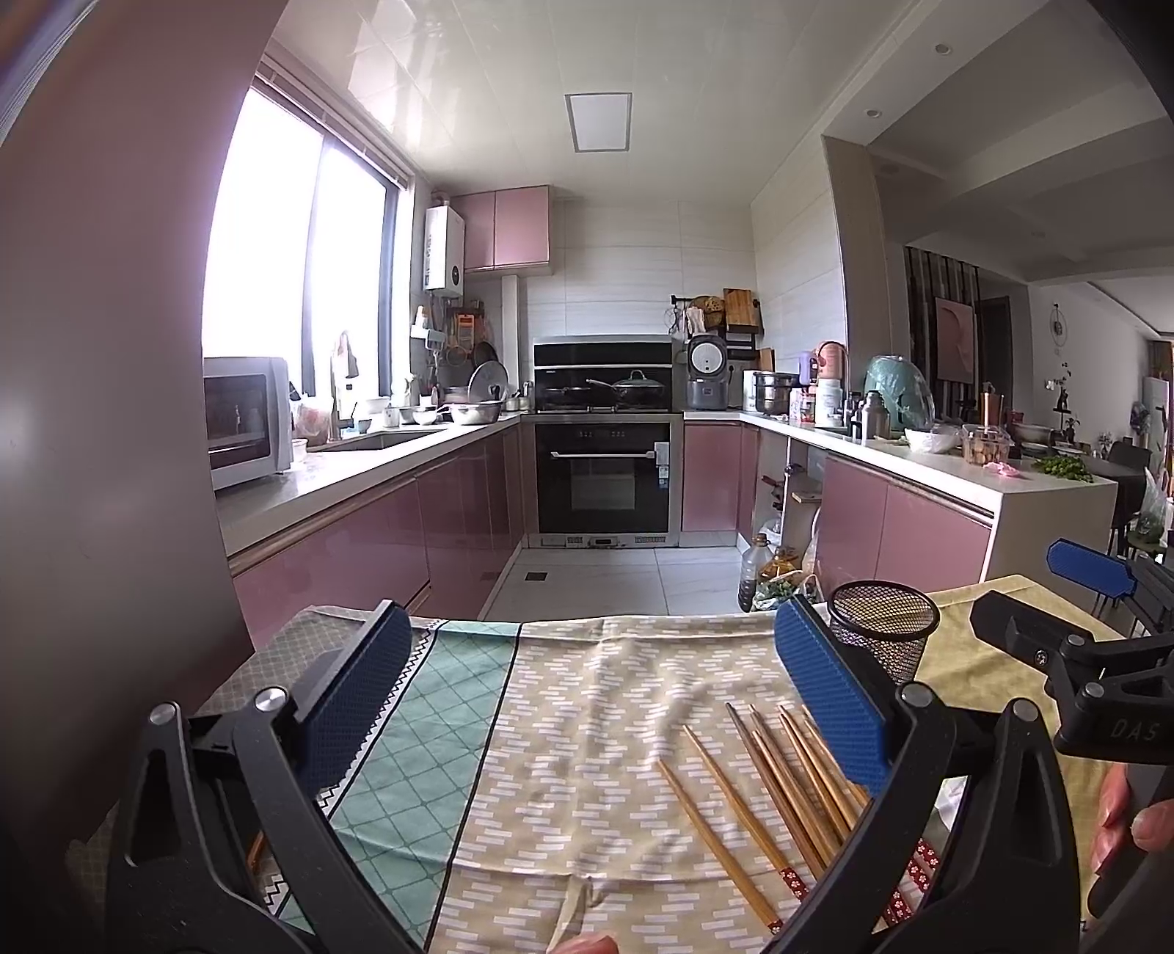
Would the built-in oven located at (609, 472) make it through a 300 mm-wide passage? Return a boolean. false
